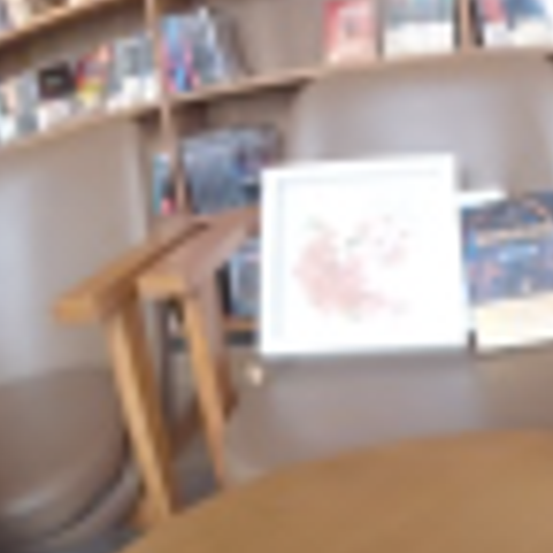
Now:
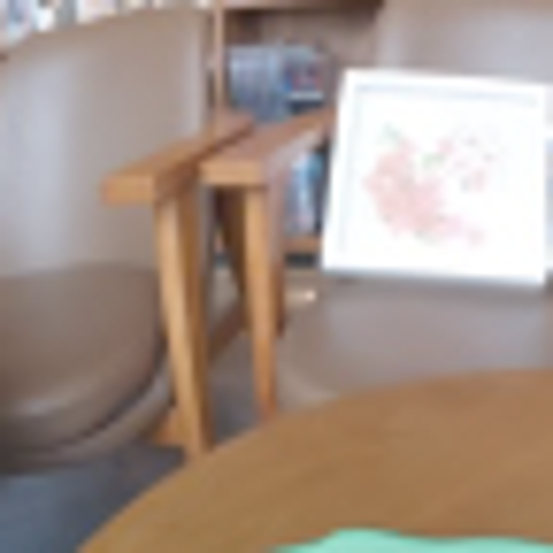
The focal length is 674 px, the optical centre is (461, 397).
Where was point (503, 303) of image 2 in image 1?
[430, 367]
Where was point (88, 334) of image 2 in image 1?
[63, 436]
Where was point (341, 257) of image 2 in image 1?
[279, 343]
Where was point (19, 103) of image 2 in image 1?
out of view
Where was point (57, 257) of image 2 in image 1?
[34, 364]
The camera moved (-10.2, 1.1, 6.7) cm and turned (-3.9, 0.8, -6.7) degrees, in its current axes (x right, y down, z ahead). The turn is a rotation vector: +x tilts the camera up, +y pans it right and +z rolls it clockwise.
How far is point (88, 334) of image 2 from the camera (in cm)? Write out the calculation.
Same point in image 1: (63, 436)
Lens distortion: too large to triangulate
Depth by eye ≈ 74.8 cm
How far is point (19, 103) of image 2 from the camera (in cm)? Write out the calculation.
Same point in image 1: out of view, so can't triangulate
Depth by eye ≈ 88.6 cm
